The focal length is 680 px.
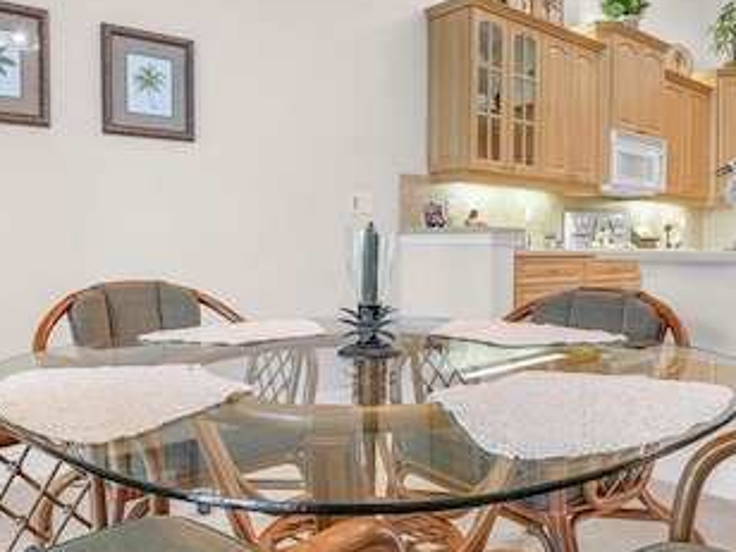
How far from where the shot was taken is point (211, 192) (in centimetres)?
317

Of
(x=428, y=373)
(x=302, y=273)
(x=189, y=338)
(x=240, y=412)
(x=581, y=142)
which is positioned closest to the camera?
(x=240, y=412)

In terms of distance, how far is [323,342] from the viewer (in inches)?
66.3

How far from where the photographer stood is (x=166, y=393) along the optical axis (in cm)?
114

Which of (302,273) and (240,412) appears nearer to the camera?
(240,412)

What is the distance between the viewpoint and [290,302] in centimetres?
339

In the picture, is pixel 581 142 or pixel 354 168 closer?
pixel 354 168

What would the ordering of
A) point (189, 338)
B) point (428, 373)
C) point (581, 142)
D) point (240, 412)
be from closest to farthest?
1. point (240, 412)
2. point (428, 373)
3. point (189, 338)
4. point (581, 142)

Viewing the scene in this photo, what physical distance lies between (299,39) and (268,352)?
2292mm

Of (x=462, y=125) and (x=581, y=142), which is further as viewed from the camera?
(x=581, y=142)

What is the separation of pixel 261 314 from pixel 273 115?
3.20 ft

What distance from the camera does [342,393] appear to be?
4.25ft

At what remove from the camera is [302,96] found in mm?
3425

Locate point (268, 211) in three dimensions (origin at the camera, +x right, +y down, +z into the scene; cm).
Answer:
(-49, -32, 333)

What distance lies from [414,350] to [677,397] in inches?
24.3

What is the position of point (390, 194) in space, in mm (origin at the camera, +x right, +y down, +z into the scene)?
(127, -463, 3810)

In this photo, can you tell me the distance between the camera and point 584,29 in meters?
4.50

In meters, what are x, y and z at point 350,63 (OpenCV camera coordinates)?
(-0.10, -1.14, 3.59)

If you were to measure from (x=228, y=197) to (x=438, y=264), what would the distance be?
3.87ft

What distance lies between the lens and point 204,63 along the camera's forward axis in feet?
10.2

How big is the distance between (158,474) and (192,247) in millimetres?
2382

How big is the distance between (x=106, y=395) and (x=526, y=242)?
3.74 m

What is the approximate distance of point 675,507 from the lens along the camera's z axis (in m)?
1.17
